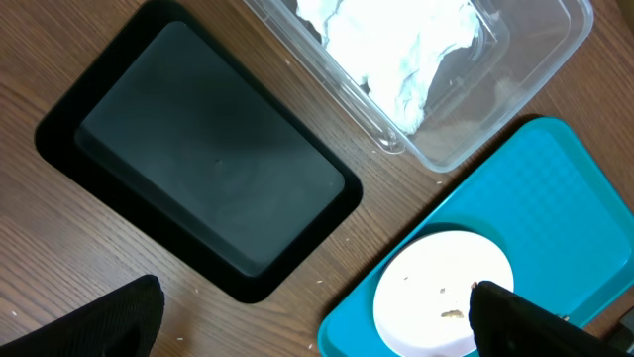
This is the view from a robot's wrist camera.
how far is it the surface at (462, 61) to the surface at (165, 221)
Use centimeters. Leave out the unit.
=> 37.3
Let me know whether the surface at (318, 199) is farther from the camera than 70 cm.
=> no
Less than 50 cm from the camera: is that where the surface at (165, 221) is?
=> yes
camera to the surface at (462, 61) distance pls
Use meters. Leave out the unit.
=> 0.356
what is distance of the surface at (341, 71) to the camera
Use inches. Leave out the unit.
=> 13.3
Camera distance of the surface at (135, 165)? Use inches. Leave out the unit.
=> 13.2
